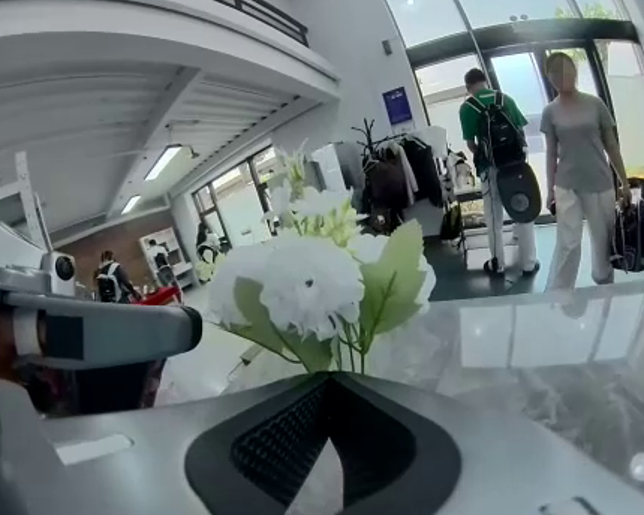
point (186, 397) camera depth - 1.739 m
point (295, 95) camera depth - 2.958 m
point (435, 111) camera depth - 2.519 m
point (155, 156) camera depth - 2.878 m
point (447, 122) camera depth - 2.499 m
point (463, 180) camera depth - 2.139 m
